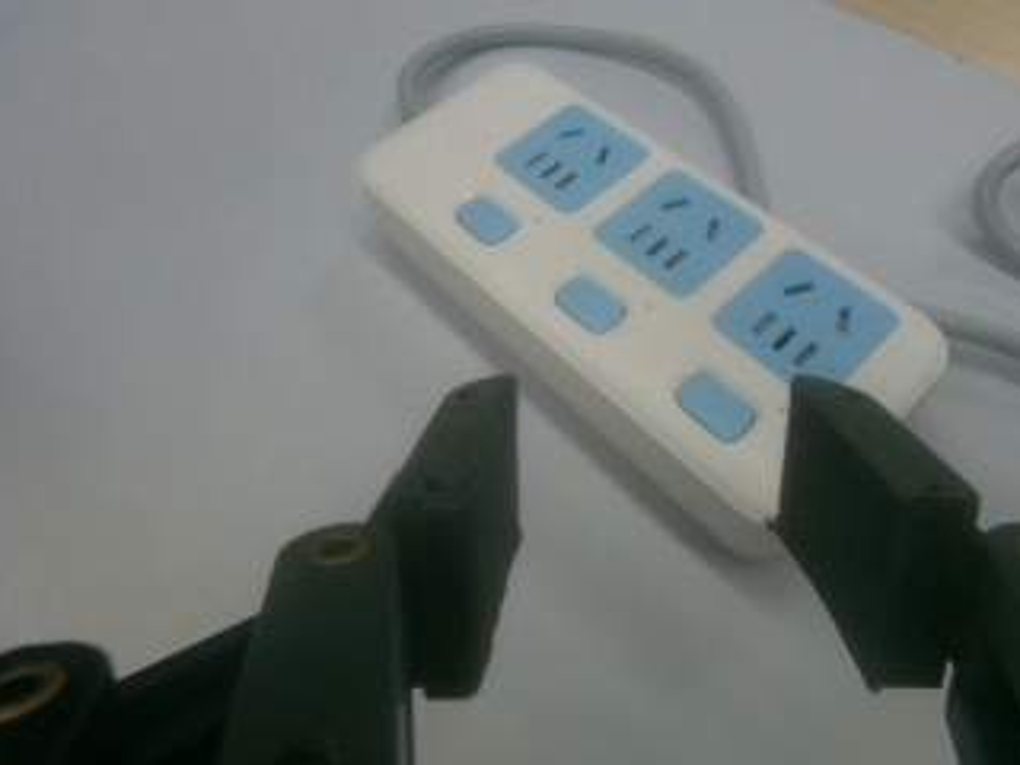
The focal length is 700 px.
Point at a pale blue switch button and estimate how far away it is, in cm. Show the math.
Pixel: (712, 403)
Opposite edges: (690, 383), (745, 431)
Apparent size = sqrt((745 - 690)^2 + (431 - 383)^2) = 73 px
True size: about 1.7 cm
Depth = focal length * true size / apparent size = 700 * 1.7 / 73 = 16.3 cm
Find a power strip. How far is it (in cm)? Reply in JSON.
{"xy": [664, 301], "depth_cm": 17.6}
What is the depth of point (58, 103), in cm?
27.7
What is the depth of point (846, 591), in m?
0.082
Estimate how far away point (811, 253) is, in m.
0.181
